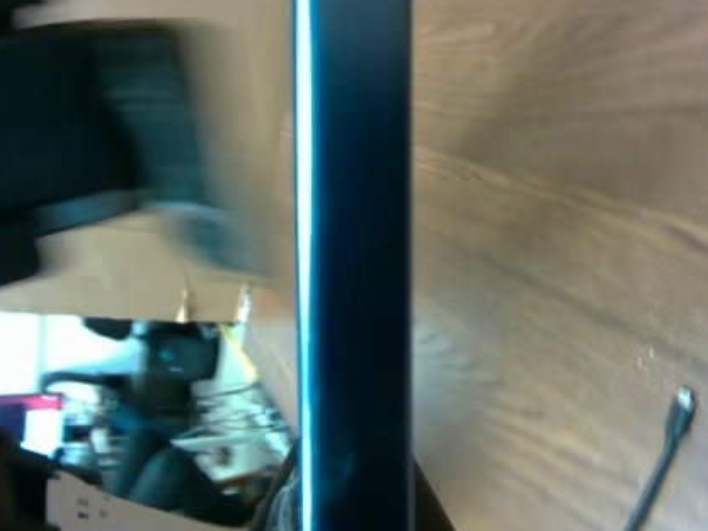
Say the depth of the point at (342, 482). The distance between the lens and the point at (342, 482) is 58 mm.
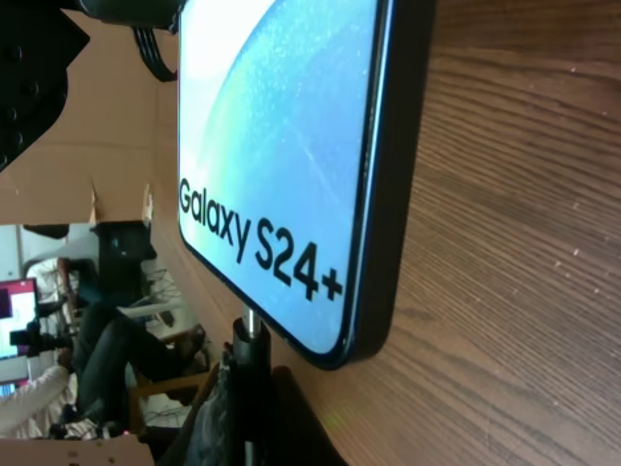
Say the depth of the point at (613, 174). The distance between the lens and the point at (613, 174) is 206 mm.
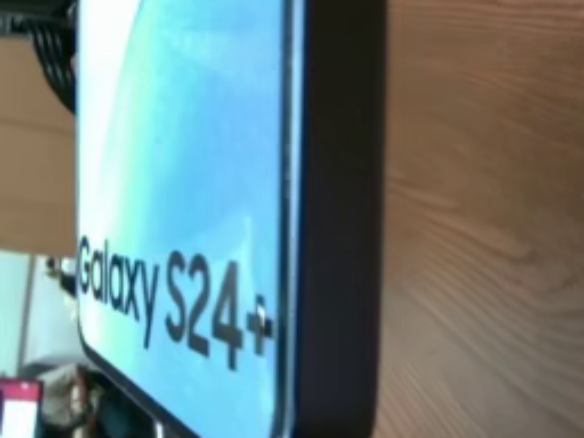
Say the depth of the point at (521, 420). The distance between the lens and the point at (521, 420) is 446 mm.
